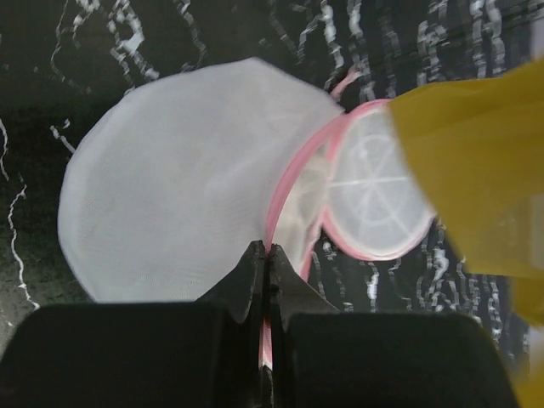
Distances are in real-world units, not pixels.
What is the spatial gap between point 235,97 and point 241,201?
0.256ft

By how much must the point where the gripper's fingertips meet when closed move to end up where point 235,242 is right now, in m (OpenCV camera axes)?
(-0.023, 0.005, 0.076)

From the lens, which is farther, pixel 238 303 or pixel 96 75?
pixel 96 75

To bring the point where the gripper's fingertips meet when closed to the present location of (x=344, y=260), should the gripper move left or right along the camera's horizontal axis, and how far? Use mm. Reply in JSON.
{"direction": "right", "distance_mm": 73}

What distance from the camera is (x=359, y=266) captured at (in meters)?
0.341

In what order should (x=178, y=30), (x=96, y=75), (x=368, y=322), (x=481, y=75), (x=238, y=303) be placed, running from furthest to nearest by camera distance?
(x=481, y=75), (x=178, y=30), (x=96, y=75), (x=238, y=303), (x=368, y=322)

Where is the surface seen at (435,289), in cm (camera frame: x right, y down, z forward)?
(20.6, 10.4, 41.7)

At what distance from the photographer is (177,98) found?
225mm

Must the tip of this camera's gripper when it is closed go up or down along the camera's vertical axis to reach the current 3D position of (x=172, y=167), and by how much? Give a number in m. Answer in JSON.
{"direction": "up", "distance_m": 0.045}

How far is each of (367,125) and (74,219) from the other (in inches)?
10.15

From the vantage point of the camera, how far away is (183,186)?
22.3 centimetres

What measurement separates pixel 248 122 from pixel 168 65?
0.067 meters

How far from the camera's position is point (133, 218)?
0.211 m

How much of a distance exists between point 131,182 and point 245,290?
0.151m

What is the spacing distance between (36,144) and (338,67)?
245mm

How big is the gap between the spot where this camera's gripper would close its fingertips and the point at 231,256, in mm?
80

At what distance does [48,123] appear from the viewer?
191 mm

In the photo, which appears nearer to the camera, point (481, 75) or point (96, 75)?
point (96, 75)

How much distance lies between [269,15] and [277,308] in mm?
253

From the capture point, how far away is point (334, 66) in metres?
0.300

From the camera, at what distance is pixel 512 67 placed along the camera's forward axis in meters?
0.474

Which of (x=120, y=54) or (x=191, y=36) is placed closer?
(x=120, y=54)

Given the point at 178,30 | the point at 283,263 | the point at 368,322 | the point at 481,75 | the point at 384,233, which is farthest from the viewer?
the point at 481,75

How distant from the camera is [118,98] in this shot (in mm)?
210

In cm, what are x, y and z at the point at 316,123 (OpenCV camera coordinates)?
(3.7, -7.1, 28.1)

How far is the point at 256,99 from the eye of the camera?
25.3 cm

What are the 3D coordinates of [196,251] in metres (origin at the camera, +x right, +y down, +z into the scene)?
(-0.051, 0.029, 0.221)
